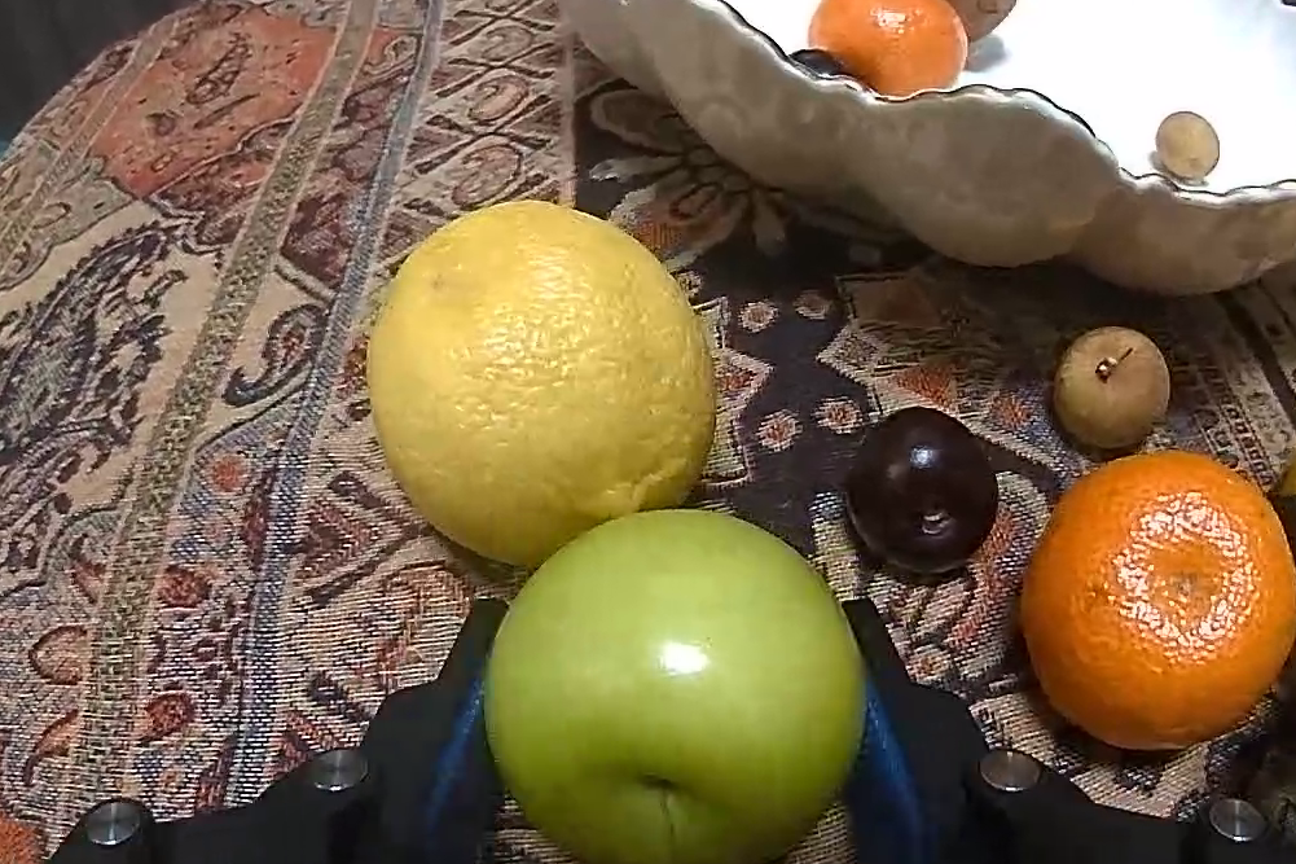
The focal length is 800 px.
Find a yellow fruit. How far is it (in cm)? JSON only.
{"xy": [540, 377], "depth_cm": 10.0}
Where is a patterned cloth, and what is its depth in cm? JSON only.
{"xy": [123, 553], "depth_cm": 12.6}
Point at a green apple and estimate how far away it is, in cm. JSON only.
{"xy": [677, 693], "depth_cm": 7.9}
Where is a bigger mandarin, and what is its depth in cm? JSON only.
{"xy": [1159, 593], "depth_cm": 9.5}
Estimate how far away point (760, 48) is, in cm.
12.7
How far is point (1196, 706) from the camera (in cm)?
9.1
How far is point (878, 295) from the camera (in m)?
0.179
